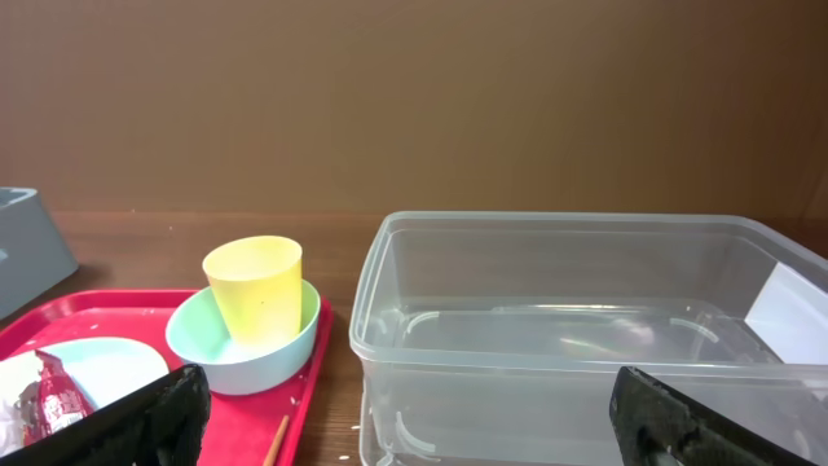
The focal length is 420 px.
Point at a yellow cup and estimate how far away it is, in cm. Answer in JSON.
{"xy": [251, 266], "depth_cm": 34.1}
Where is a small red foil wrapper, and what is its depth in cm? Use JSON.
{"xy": [58, 403], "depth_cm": 28.3}
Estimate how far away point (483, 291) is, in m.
0.41
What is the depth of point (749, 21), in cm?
48.1
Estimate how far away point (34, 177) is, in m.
0.65
